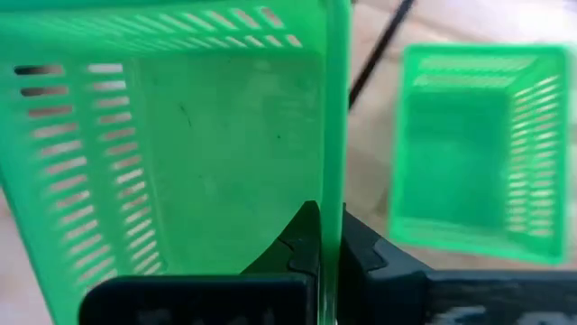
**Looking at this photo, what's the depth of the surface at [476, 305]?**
About 3.5 centimeters.

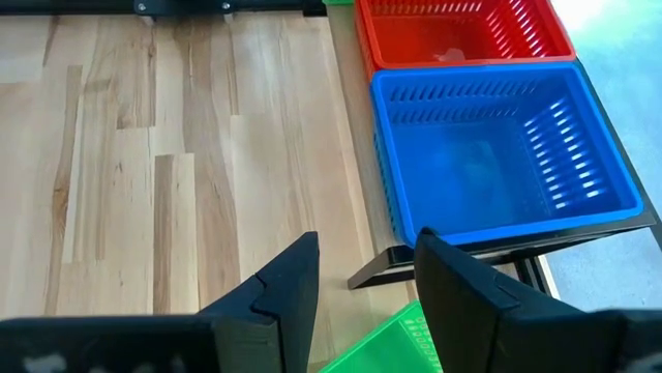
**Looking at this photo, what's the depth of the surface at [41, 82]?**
About 41.1 centimeters.

